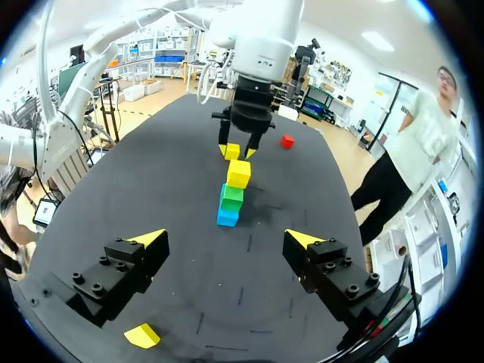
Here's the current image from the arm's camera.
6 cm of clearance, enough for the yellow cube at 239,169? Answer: Yes.
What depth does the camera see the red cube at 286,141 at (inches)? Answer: About 18.4 in.
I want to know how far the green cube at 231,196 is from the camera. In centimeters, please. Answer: I'd say 23.3 cm.
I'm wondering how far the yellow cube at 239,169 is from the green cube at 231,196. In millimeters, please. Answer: 40 mm
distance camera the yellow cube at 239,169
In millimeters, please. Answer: About 231 mm from the camera.
